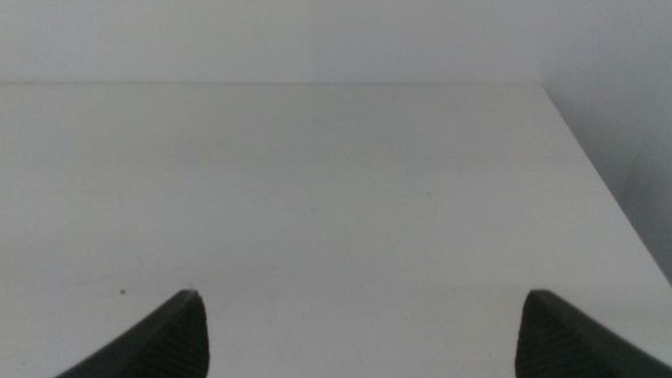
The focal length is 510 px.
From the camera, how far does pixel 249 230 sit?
1.302ft

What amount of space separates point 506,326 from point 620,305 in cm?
8.4

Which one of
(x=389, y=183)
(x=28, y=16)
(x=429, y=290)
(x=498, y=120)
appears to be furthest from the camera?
(x=28, y=16)

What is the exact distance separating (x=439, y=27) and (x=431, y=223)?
10.87 inches

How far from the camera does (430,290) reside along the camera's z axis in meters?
0.349

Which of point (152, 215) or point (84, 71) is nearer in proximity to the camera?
point (152, 215)

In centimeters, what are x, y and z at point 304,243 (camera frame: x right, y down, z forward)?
(-2.3, 4.1, 38.5)

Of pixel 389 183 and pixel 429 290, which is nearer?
pixel 429 290

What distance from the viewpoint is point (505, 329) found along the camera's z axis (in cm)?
32.6

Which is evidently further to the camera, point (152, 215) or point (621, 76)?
point (621, 76)

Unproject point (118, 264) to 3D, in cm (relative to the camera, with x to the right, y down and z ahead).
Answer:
(-15.5, 5.3, 36.5)

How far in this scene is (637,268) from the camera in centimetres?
36.6

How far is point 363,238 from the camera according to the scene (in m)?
0.390

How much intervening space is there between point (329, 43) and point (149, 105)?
0.214 meters

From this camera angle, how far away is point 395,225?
40.3 cm

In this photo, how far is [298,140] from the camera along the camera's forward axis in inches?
20.00

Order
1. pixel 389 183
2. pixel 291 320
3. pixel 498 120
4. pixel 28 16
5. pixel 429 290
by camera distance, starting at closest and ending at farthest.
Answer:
pixel 291 320 → pixel 429 290 → pixel 389 183 → pixel 498 120 → pixel 28 16

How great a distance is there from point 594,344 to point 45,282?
0.358 metres

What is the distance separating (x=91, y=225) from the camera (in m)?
0.398

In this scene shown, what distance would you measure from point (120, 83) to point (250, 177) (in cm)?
25.4

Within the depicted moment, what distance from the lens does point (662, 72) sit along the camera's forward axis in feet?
1.956

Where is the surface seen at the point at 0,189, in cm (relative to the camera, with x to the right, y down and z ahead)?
(-28.2, 0.0, 43.2)

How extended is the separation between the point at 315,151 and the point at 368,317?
0.205 m
